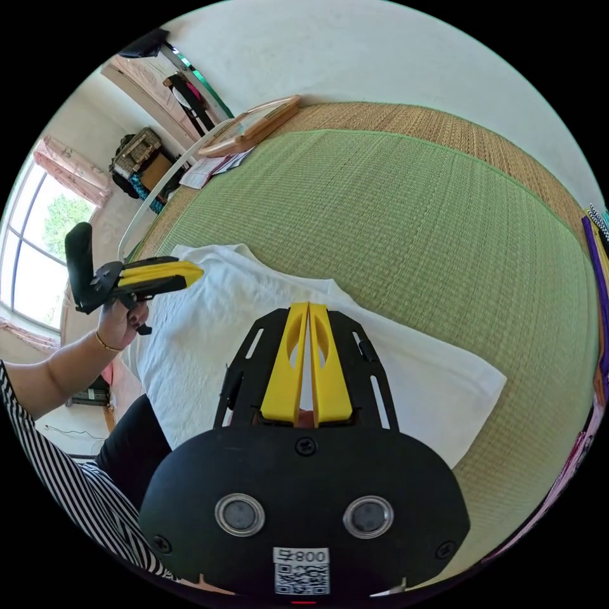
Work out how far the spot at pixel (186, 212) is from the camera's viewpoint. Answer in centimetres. 40.2 centimetres.
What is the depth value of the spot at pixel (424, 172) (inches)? 7.2 inches.
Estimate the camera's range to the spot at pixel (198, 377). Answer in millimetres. 217 millimetres.
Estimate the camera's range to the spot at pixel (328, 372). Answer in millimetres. 75 millimetres.
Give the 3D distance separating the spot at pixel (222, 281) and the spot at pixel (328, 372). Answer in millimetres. 230 millimetres.
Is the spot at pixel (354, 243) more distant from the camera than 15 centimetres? Yes.
